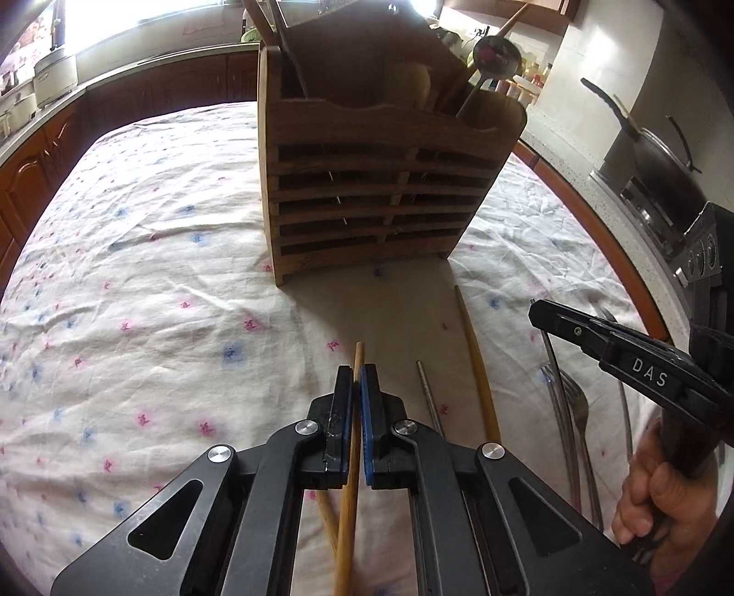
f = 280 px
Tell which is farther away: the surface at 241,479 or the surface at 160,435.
The surface at 160,435.
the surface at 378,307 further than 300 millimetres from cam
No.
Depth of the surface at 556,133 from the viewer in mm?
619 millimetres.
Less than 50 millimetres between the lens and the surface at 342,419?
No.
